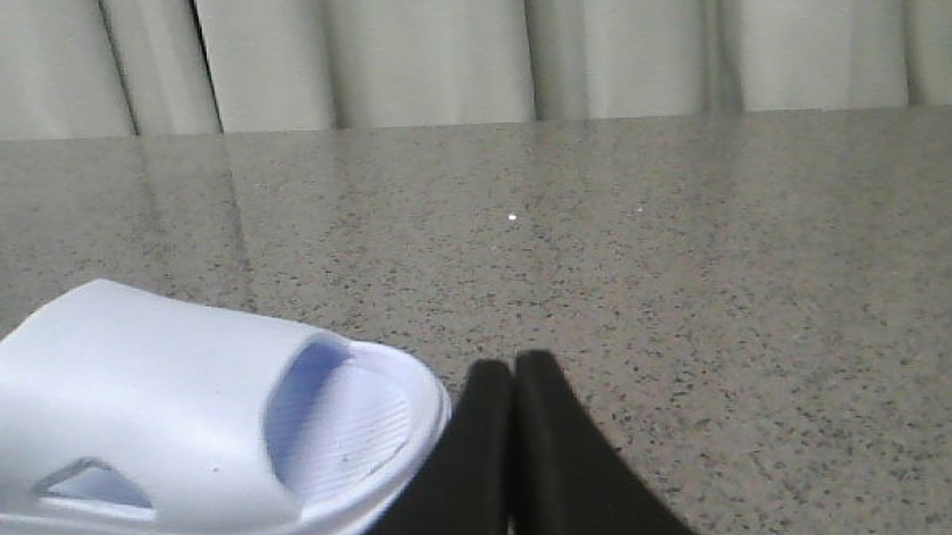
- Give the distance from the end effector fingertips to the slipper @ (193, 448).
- 12.8 cm
